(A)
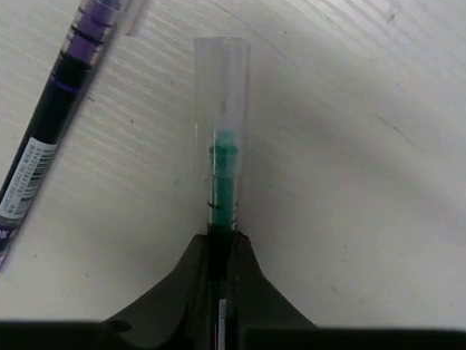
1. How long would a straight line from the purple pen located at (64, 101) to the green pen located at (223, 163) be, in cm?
5.0 centimeters
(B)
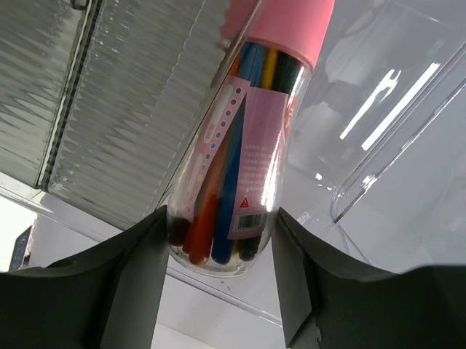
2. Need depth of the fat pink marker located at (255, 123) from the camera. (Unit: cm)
10.4 centimeters
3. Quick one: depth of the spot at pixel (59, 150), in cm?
12.2 centimeters
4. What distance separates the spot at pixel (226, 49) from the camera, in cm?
9.8 centimeters
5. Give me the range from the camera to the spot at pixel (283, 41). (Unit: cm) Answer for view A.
12.6 centimeters
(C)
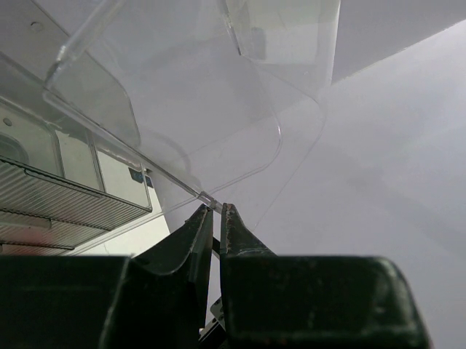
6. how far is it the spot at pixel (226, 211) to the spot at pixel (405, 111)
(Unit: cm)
77.1 centimeters
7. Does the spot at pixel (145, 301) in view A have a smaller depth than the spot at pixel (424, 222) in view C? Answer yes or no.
yes
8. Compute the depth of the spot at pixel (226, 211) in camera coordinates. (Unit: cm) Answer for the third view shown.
12.8 centimeters
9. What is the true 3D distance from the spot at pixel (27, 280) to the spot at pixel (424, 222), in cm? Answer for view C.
78.7 centimeters
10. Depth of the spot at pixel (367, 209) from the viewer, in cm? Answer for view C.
69.1 centimeters
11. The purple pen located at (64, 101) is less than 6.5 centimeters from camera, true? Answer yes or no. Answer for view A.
no
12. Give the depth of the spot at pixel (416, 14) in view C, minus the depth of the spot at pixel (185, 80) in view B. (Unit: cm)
60.5 centimeters
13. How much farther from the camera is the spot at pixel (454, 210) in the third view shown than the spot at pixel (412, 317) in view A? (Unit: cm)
48.5 centimeters
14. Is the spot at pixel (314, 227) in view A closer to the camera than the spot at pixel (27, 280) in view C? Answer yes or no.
no
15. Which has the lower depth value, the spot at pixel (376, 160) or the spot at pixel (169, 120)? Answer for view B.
the spot at pixel (169, 120)
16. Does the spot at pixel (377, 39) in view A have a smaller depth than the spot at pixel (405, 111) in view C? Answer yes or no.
yes
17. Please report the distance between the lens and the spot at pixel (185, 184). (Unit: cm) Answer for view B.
11.2 centimeters
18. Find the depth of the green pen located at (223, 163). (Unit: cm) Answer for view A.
13.6 centimeters
